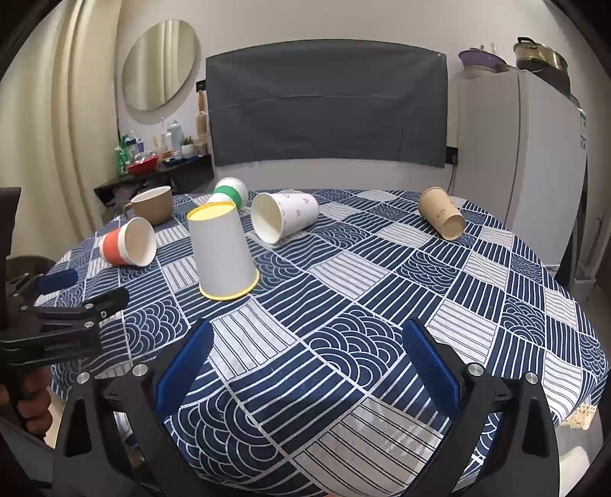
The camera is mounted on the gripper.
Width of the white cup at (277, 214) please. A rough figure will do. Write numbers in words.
six centimetres

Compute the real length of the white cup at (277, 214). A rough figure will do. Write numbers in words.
eleven centimetres

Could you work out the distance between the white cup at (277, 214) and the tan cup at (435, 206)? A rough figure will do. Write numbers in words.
twenty-seven centimetres

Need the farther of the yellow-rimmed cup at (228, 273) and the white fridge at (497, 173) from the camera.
the white fridge

